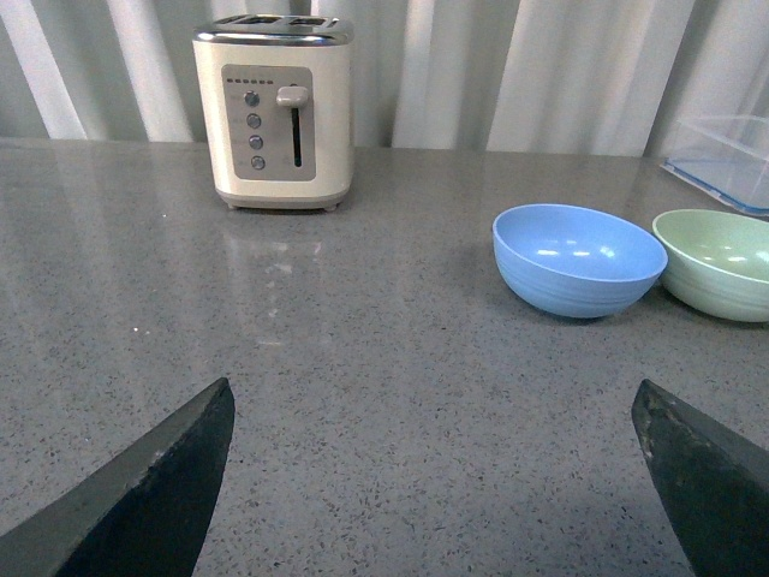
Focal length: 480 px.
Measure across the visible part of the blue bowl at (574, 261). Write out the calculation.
True size ≈ 11.9 cm
Opposite edges: (494, 250), (659, 274)
Size in pixels = √((659 - 494)² + (274 - 250)²) = 167 px
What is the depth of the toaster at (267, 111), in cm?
47.7
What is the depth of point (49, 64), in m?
0.683
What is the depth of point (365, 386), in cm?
31.4
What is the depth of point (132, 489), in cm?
6.7
